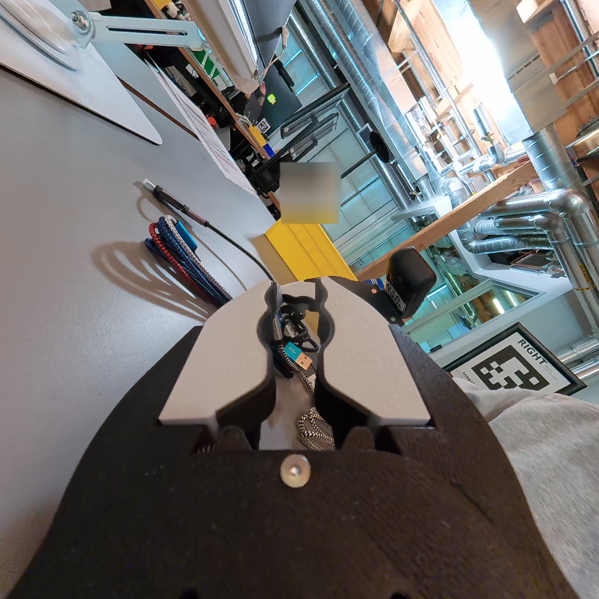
1. Can you tell if the spot at pixel [463, 155] is more than 2 m away from the camera?
Yes.
2. Range to the spot at pixel [290, 310] in m? Number only.
0.299
3. Less than 2 m between the lens and the spot at pixel [469, 221]?
No.
4. The spot at pixel [469, 221] is how far from the spot at pixel [290, 310] in m? Number only.
4.560
5. Does the spot at pixel [165, 240] lie farther from the camera than the spot at pixel [361, 582]?
Yes.
6. Is the spot at pixel [29, 462] in front of the spot at pixel [557, 305], as seen from the camera?
Yes.
